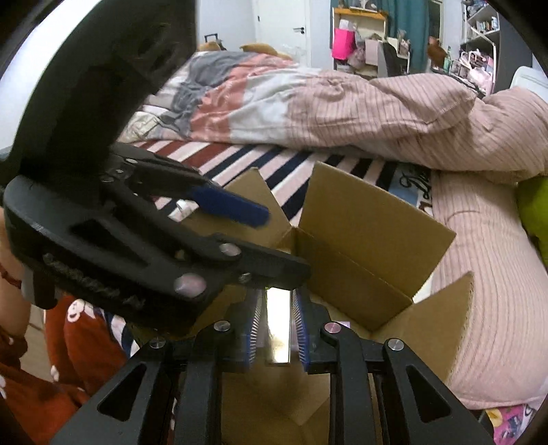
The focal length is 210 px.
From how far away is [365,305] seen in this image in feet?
0.663

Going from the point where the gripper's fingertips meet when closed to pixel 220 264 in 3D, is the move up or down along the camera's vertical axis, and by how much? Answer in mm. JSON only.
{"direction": "up", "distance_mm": 26}

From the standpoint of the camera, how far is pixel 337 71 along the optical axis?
0.557m

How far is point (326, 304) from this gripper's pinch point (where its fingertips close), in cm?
14.8

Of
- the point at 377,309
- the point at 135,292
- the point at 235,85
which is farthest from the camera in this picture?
the point at 235,85

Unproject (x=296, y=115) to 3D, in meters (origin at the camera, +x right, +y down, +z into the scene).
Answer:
(0.054, -0.273, 0.435)

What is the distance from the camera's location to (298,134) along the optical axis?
442 millimetres

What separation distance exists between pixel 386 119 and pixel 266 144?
0.318m

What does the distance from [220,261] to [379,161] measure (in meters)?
0.526

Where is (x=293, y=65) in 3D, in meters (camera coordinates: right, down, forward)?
(0.072, -0.595, 0.572)

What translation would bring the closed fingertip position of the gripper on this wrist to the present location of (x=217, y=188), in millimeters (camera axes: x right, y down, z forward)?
(-40, -67, 10)

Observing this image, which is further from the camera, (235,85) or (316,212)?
(235,85)

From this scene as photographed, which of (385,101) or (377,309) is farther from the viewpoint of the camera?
(385,101)

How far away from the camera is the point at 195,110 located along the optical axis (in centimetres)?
54.5

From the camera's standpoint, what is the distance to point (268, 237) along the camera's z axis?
0.645 ft

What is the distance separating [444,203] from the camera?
0.317 meters

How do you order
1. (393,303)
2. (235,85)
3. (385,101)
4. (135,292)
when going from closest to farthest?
(135,292), (393,303), (385,101), (235,85)

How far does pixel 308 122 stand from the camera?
0.423 meters

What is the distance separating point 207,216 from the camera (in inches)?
6.01

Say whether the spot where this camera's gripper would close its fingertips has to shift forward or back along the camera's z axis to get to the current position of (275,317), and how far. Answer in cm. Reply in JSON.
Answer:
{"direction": "back", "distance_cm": 2.8}

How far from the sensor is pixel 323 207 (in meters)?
0.183

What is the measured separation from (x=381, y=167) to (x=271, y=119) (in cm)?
29.1

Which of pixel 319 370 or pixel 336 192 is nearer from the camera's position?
pixel 319 370

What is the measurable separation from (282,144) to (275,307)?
0.458m

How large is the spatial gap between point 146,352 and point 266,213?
12.6cm

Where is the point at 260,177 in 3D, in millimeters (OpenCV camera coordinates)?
(-11, -50, 185)

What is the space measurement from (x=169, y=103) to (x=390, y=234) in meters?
0.821
